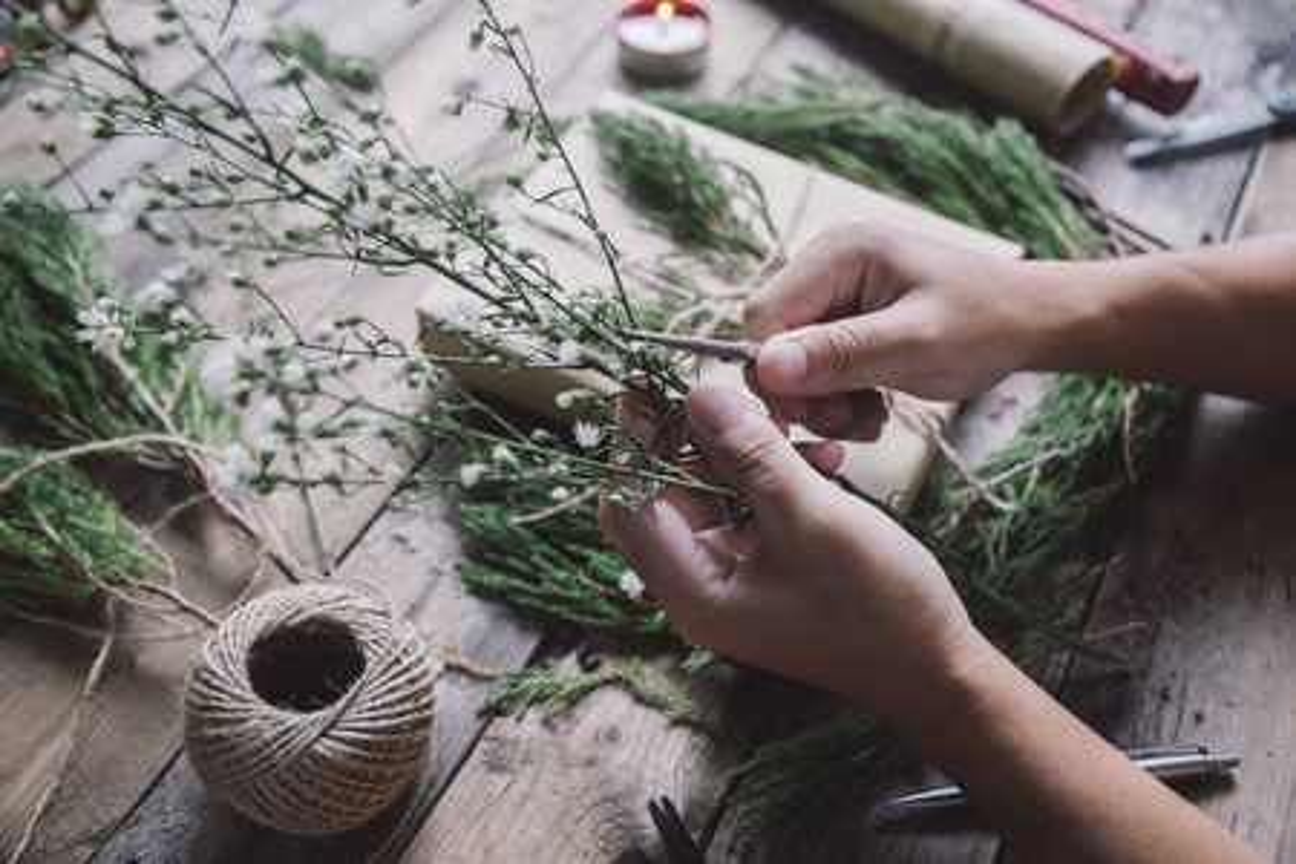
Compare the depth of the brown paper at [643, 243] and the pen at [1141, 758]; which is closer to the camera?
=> The pen.
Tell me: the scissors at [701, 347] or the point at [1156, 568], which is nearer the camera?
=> The scissors at [701, 347] is the nearer one.
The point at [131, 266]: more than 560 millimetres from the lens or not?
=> Yes
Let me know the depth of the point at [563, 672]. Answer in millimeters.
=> It's roughly 614 millimetres from the lens.
